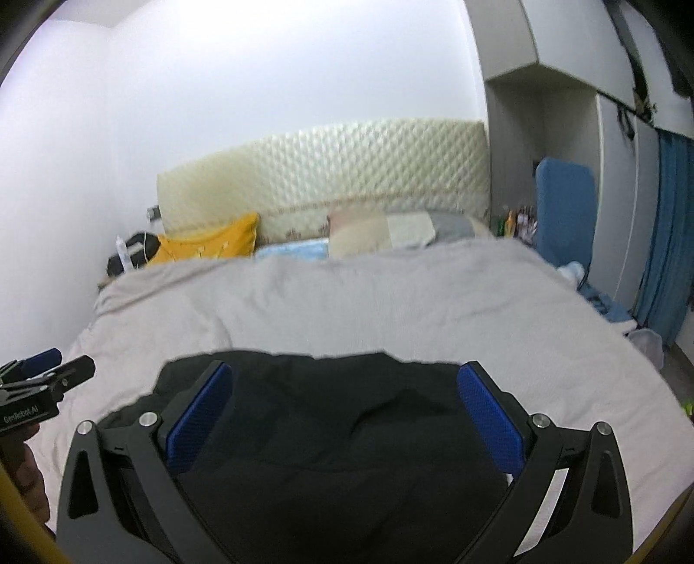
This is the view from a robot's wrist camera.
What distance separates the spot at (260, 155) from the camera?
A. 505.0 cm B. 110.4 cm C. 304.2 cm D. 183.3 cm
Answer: B
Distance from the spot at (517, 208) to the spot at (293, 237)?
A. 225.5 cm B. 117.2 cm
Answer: B
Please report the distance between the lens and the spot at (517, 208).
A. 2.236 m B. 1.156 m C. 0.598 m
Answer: B
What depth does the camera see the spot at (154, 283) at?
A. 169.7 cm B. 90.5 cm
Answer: B
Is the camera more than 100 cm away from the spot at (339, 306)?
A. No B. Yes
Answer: A
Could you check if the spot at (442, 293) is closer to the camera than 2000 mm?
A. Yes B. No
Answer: A
